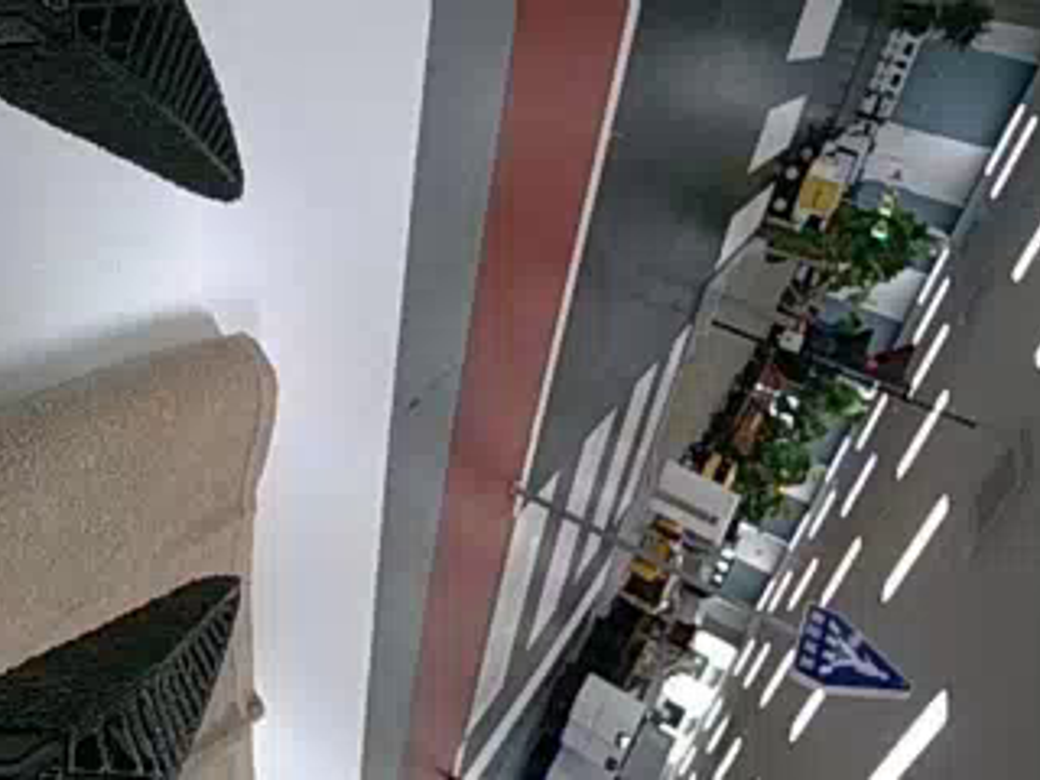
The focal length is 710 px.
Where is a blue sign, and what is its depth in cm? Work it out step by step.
Location: (843, 667)
Endpoints: (799, 642), (904, 677)
Size in pixels = sqrt((904 - 799)**2 + (677 - 642)**2) = 111 px
Actual size ~ 45.4 cm
Depth = focal length * actual size / size in pixels = 710 * 45.4 / 111 = 290.4 cm
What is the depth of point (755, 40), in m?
4.62
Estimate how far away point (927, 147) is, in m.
13.57
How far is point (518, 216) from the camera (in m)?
2.50
